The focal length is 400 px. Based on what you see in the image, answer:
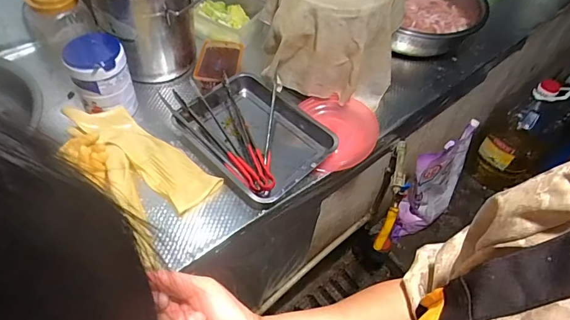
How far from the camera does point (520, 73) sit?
4.686ft

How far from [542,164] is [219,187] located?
4.395 feet

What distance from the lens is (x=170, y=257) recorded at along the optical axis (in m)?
0.772

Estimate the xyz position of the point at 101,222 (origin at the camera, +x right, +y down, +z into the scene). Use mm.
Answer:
(-376, 128, 814)

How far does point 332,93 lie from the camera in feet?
3.273

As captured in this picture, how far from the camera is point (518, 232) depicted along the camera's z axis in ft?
0.832

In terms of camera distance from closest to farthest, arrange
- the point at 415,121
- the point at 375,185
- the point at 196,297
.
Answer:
the point at 196,297
the point at 415,121
the point at 375,185

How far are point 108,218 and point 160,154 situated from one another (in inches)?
6.93

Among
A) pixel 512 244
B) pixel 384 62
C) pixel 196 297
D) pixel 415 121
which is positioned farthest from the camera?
pixel 415 121

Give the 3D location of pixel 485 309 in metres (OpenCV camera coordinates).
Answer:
(0.123, 0.092, 0.244)

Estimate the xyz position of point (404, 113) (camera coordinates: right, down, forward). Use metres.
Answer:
(0.307, -0.121, 1.023)

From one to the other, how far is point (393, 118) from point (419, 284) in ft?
2.274

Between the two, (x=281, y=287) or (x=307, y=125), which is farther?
(x=281, y=287)

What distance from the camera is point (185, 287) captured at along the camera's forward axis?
32.6 cm

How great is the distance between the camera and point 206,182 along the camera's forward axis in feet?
2.814

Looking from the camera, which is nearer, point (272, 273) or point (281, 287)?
point (272, 273)

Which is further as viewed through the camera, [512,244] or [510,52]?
[510,52]

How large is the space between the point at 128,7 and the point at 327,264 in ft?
3.538

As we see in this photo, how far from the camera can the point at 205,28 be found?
1126 millimetres

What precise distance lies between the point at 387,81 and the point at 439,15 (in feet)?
0.980

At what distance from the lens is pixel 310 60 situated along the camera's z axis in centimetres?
95.1

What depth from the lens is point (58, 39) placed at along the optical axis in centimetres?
100.6

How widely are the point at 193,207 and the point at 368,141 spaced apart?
43.9cm
